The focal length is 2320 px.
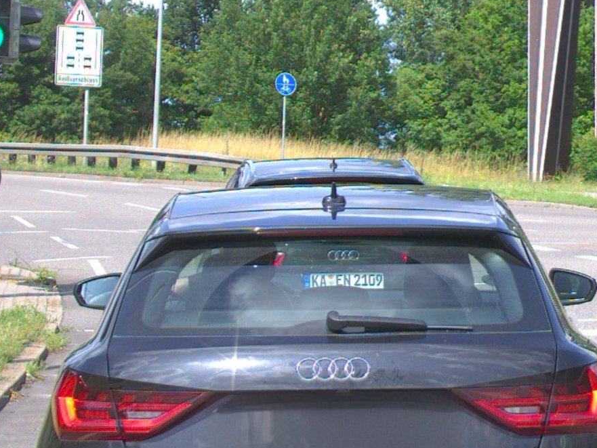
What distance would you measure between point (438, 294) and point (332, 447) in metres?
0.98

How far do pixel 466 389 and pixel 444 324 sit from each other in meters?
0.40

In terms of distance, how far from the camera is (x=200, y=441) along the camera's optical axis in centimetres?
629

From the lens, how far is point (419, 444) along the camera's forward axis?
6.33 m

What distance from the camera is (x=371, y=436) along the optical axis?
6295mm

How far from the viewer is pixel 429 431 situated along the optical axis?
625 cm

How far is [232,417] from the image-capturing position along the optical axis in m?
6.23

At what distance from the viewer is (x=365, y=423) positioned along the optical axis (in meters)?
6.22

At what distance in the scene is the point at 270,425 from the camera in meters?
6.31

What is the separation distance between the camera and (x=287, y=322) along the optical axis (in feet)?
25.2

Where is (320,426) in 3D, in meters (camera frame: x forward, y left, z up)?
(6.31, -0.06, -0.55)

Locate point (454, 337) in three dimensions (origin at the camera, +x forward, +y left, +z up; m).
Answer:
(6.25, -0.42, -0.30)

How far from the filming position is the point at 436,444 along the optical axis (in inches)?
250

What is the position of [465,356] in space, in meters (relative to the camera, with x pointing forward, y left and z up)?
(6.18, -0.45, -0.35)

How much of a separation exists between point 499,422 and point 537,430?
0.14 meters
